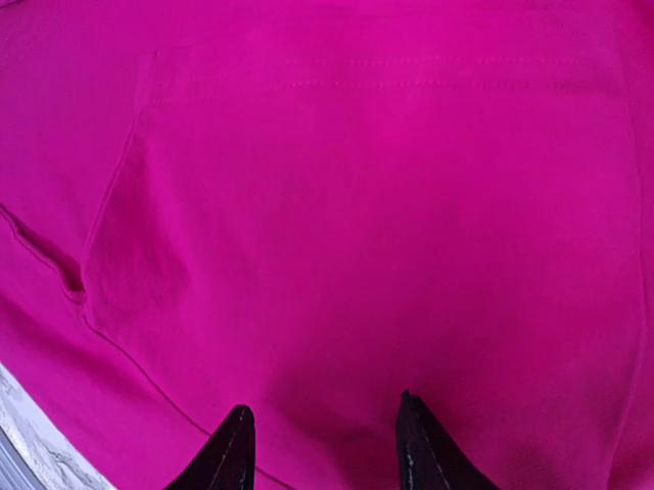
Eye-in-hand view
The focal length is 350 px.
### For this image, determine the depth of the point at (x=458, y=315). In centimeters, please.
9 centimetres

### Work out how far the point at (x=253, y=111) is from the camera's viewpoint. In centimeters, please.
10 centimetres

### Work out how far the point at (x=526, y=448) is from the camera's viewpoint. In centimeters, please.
8 centimetres

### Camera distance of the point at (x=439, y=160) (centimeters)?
9 centimetres

